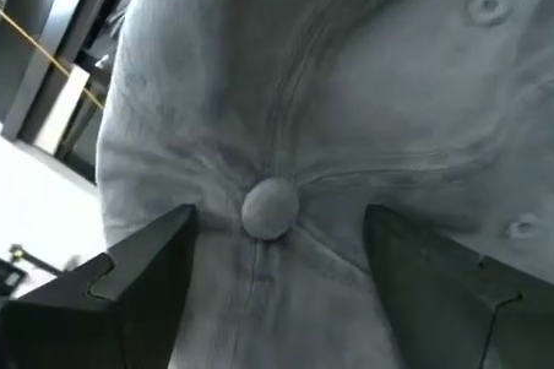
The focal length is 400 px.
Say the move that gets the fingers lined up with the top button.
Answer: Go 0.4 cm left and 0.7 cm up.
